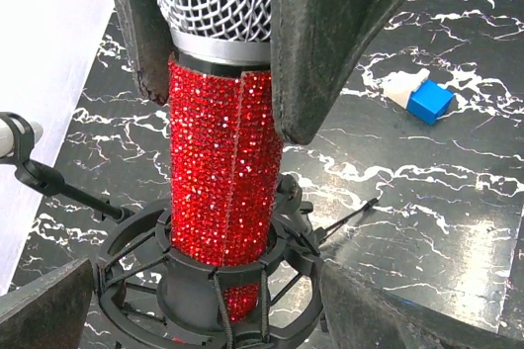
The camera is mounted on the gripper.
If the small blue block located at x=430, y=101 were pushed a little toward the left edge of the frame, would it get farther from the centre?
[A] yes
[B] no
B
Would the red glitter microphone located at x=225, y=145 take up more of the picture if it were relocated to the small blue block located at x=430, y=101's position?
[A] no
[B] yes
A
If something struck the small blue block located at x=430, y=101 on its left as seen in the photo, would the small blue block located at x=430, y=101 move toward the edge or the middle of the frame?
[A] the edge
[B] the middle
A
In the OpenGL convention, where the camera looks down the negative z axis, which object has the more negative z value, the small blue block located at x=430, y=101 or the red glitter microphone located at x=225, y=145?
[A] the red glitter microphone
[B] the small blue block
B
